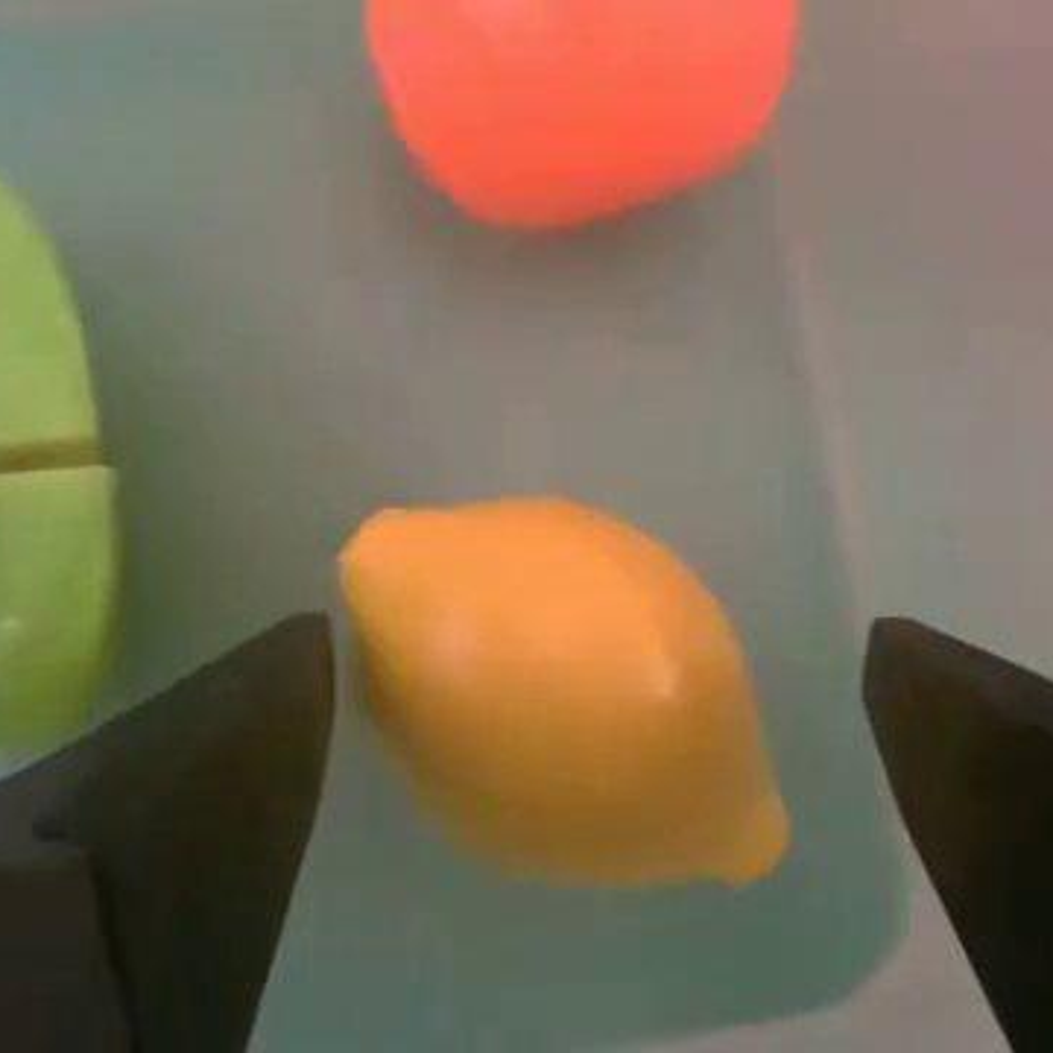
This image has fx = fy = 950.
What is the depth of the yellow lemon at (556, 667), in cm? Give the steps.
True size ≈ 4.7 cm
Edge pixels: (518, 498), (607, 886)
Size in pixels = √((607 - 518)² + (886 - 498)²) = 398 px
Depth = focal length · true size / size in pixels = 950 · 4.7 / 398 = 11.2 cm
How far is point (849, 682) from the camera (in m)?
0.146
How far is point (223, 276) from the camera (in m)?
0.147
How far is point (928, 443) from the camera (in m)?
0.153
